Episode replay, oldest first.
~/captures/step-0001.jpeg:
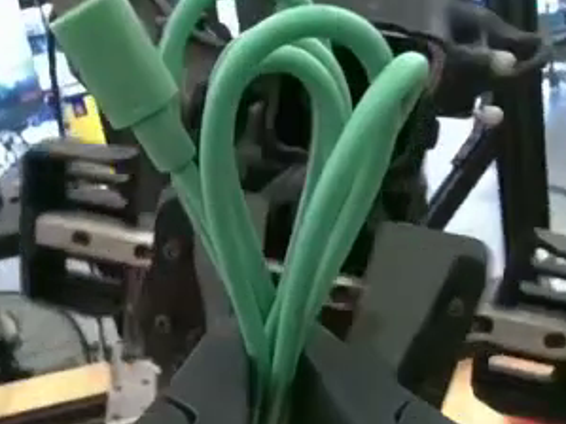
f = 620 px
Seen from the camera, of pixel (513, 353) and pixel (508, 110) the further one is pixel (508, 110).
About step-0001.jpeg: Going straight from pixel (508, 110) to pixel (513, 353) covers 17.6 in.
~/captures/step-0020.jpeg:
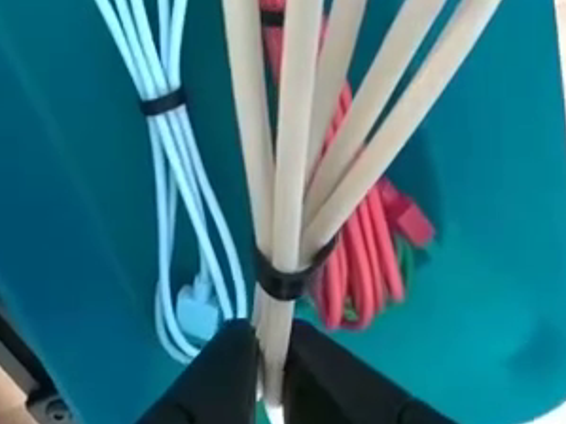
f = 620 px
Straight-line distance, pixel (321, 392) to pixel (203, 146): 4.7 in.
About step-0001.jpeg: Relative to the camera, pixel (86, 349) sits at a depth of 75.9 in.
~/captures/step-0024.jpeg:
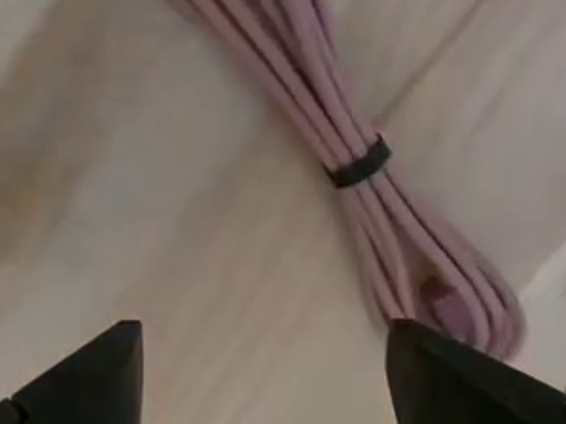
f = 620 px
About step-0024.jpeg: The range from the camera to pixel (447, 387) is 3.4 in.
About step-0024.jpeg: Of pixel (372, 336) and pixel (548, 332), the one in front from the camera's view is pixel (372, 336).
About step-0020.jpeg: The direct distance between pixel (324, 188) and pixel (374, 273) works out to 3.6 in.
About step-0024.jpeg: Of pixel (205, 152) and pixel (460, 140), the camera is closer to pixel (205, 152).
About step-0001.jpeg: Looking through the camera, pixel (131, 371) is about 26.0 in away.
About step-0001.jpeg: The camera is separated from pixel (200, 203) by 3.9 in.
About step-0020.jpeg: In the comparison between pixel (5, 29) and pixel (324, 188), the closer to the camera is pixel (324, 188).
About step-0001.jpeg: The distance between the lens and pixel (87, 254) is 7.3 in.
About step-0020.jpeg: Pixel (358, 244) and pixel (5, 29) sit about 4.4 in from each other.
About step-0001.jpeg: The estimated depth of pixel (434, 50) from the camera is 6.7 in.
